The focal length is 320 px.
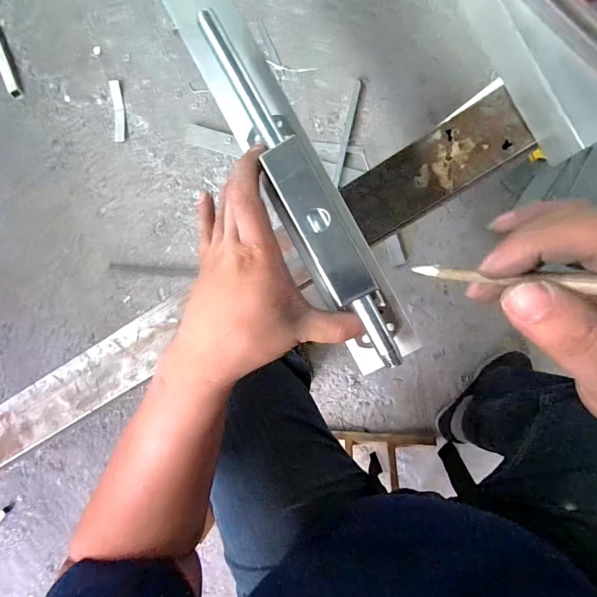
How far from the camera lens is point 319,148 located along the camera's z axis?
0.805m

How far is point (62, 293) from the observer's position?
93.3 centimetres

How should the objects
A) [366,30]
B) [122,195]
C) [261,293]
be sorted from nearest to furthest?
[261,293], [366,30], [122,195]

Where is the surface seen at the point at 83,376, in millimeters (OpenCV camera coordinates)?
(-298, 107, 449)

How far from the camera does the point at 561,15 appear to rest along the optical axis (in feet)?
0.995

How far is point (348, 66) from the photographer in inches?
31.56

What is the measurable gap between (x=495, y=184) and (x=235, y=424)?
29.94 inches

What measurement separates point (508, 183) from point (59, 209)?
3.840 feet

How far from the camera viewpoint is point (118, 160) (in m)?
0.907

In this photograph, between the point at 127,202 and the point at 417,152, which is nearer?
the point at 417,152

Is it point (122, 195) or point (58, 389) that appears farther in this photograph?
point (122, 195)

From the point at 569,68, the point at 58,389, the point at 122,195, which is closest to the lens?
the point at 569,68

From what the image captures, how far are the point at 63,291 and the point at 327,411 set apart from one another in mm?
820

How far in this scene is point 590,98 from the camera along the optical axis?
320mm

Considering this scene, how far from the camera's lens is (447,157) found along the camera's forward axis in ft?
1.253

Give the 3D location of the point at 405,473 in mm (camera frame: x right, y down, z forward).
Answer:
(276, 453, 840)

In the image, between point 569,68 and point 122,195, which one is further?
point 122,195

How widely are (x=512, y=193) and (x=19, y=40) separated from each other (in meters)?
1.447

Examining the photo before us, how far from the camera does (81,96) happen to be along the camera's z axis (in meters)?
0.929

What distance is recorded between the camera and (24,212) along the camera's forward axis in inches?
36.84

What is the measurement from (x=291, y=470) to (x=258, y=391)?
9.7 centimetres

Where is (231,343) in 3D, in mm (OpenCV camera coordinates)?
(-43, 30, 211)

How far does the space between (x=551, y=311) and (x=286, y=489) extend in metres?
0.346
